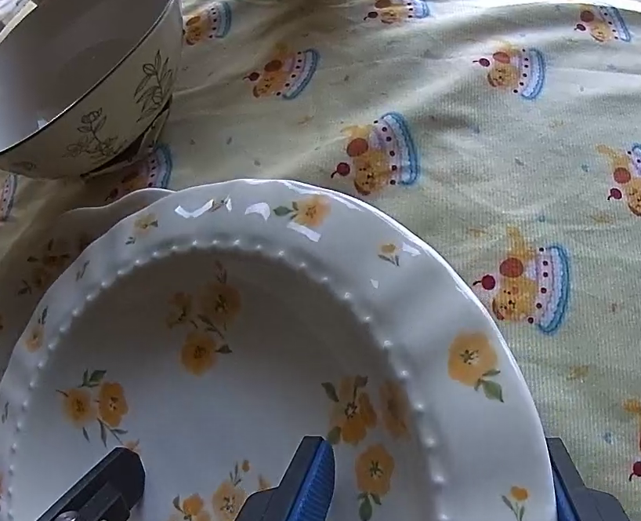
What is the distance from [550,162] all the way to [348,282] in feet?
0.407

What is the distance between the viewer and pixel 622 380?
0.480ft

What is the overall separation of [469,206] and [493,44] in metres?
0.102

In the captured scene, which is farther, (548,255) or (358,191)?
(358,191)

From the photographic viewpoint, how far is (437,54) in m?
0.222

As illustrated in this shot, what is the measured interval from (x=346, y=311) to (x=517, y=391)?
4.5 cm

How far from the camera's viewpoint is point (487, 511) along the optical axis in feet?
0.272

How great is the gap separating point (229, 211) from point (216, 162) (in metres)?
0.084

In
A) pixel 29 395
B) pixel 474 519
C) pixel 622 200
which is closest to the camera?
pixel 474 519

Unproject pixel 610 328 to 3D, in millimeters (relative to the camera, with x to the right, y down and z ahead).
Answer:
(107, 23, 155)

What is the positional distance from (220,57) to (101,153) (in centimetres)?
9.7

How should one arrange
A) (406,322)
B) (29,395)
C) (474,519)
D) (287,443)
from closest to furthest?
1. (474,519)
2. (406,322)
3. (287,443)
4. (29,395)

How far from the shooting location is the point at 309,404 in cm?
13.2

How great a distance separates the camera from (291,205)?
0.137 m

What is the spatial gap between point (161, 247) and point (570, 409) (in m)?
0.150

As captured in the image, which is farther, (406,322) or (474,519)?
(406,322)

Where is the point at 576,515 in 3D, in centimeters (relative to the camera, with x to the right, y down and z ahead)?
(4.7, 4.8, 7.3)

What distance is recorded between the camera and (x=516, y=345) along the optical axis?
0.524ft

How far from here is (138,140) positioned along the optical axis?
0.748ft

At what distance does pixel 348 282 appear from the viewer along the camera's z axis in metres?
0.119

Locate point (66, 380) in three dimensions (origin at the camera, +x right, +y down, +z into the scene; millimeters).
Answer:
(-97, 39, 158)

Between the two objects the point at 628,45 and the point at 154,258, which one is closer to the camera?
the point at 154,258

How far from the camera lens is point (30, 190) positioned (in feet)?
0.805
